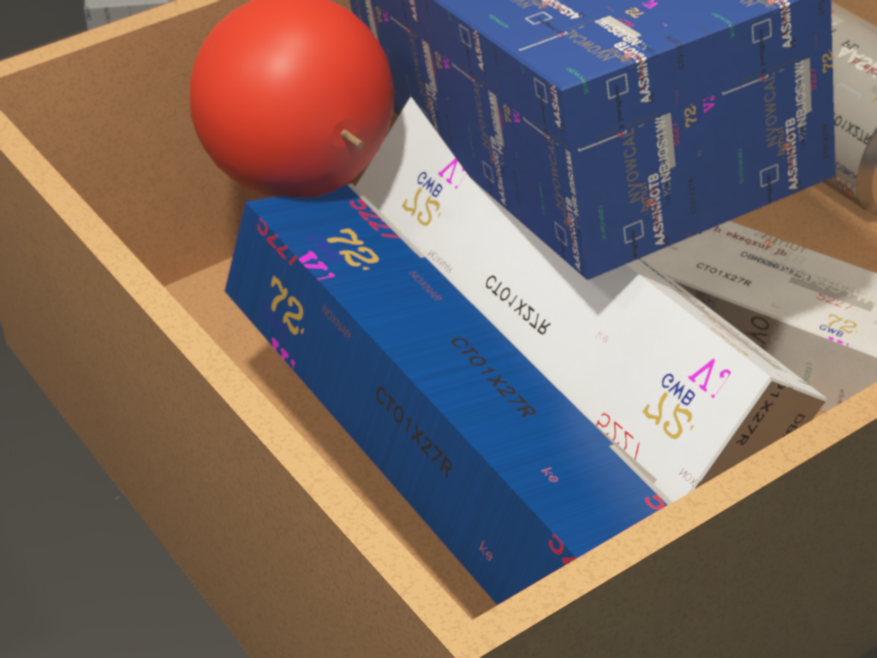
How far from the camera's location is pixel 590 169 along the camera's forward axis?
473mm

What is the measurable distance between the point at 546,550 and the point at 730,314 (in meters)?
0.167

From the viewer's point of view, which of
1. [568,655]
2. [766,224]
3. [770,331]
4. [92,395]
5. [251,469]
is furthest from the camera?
[766,224]

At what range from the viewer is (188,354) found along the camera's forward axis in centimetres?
44.2

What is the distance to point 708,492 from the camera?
1.318 feet

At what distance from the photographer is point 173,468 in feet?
1.633

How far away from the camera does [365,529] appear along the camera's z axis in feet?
1.292

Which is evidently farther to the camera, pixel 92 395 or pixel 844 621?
pixel 92 395

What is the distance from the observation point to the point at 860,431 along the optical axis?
0.419 metres

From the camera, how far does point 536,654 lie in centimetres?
38.0

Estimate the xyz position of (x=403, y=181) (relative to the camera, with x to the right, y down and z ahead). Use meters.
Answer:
(-0.012, -0.053, 0.575)

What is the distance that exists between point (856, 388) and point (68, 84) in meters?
0.300

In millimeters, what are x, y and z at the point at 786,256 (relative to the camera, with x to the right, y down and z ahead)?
(130, -27, 600)

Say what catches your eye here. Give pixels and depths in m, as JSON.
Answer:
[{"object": "box", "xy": [432, 391], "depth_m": 0.486}]

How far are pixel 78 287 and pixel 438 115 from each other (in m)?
0.141

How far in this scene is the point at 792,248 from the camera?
0.604 meters

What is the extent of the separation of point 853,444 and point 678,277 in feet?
0.587

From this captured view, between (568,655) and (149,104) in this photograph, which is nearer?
(568,655)
